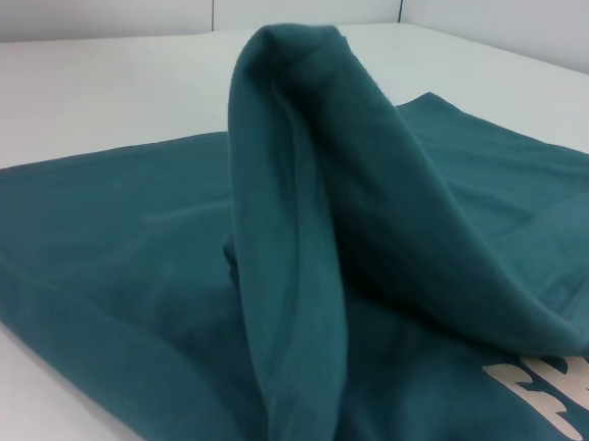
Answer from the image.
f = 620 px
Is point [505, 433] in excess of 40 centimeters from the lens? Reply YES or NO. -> NO
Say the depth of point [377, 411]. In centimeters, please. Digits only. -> 25.9
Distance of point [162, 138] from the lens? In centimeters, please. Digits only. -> 54.3
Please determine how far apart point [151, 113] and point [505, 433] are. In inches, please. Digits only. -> 17.8
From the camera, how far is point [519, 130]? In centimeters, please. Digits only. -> 64.5
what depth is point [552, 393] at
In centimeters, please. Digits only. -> 28.4
